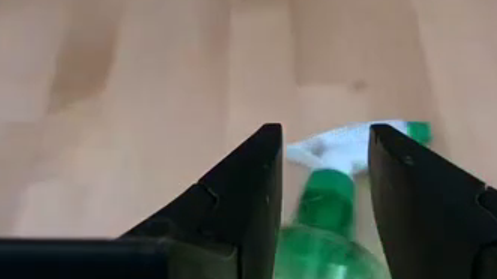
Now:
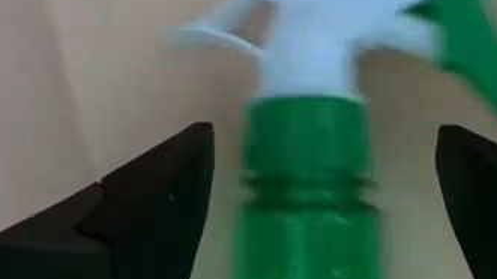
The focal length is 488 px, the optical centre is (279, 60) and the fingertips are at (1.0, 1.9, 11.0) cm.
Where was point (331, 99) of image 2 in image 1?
[339, 174]
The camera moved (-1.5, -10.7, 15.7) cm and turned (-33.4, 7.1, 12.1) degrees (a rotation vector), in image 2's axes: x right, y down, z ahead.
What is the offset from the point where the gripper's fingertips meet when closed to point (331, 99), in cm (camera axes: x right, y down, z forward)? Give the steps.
Match in image 1: (339, 174)
Lens distortion: small
With the camera's turn undone = (339, 174) rotated by (33.4, -7.1, -12.1) degrees = (270, -127)
Disparity in y = -127 - 99 = -226 px
Pixels from centre = -127 - 60 = -187 px
Depth = (focal length * move down - pixels from centre * move ahead) / disparity = (488 * (-10.7) - (-187) * 15.7) / (-226) = (-5221.6 - (-2935.9)) / (-226) = -2285.7 / (-226) = 10.1 cm
Right of the camera = (x - centre x) * depth / focal length = (331 - 279) * 10.1 / 488 = 1.1 cm
Down from the camera = (y - centre y) * depth / focal length = (99 - 60) * 10.1 / 488 = 0.8 cm
Offset = (right, down, depth) - fingertips = (1.1, 0.8, 10.1) - (1.0, 1.9, 11.0) = (0.1, -1.1, -0.9) cm
Between the fingers? maybe
